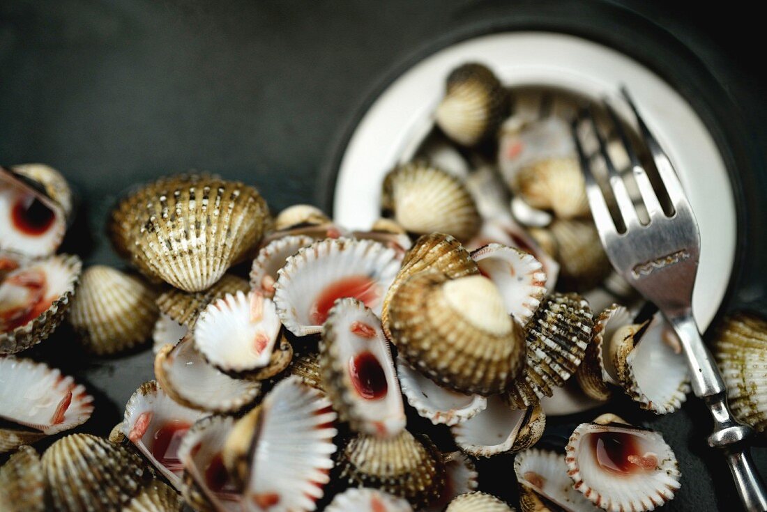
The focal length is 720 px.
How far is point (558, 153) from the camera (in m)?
0.224
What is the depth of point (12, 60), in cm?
23.6
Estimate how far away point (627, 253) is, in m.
0.184
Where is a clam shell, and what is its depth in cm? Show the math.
Location: (360, 370)
Edges: (339, 299), (381, 436)
Size in pixels = √((381 − 339)² + (436 − 299)²) = 143 px
True size ≈ 3.2 cm
Distance = focal length × true size / size in pixels = 720 × 3.2 / 143 = 16.1 cm
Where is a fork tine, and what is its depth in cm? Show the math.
Location: (592, 187)
Edges: (575, 116), (606, 235)
Size in pixels = √((606 − 575)² + (235 − 116)²) = 123 px
True size ≈ 3.3 cm
Distance = focal length × true size / size in pixels = 720 × 3.3 / 123 = 19.3 cm
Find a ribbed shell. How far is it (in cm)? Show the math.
Location: (112, 311)
Edges: (82, 275), (140, 343)
Size in pixels = √((140 − 82)² + (343 − 275)²) = 89 px
True size ≈ 2.5 cm
Distance = focal length × true size / size in pixels = 720 × 2.5 / 89 = 20.2 cm
